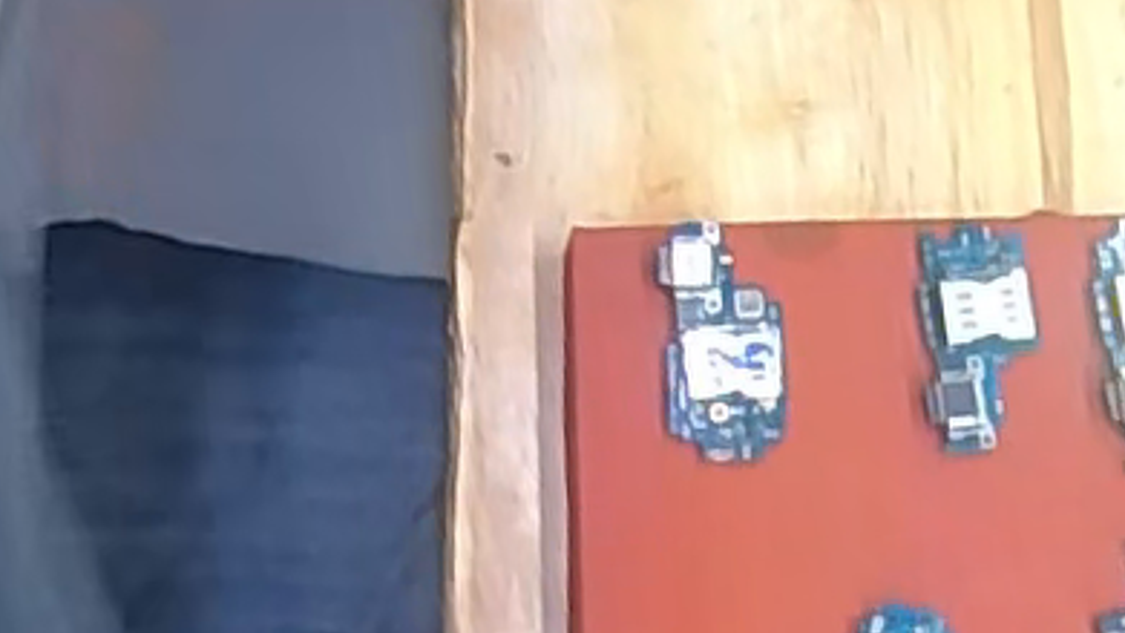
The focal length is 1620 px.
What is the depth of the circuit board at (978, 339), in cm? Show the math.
Edge pixels: (967, 223), (984, 454)
Actual span ≈ 4.0 cm
Span in pixels = √((984 - 967)² + (454 - 223)²) = 232 px
Depth = focal length × actual span / span in pixels = 1620 × 4.0 / 232 = 27.9 cm
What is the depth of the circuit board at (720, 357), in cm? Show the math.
Edge pixels: (712, 225), (729, 463)
Actual span ≈ 4.1 cm
Span in pixels = √((729 - 712)² + (463 - 225)²) = 239 px
Depth = focal length × actual span / span in pixels = 1620 × 4.1 / 239 = 27.8 cm
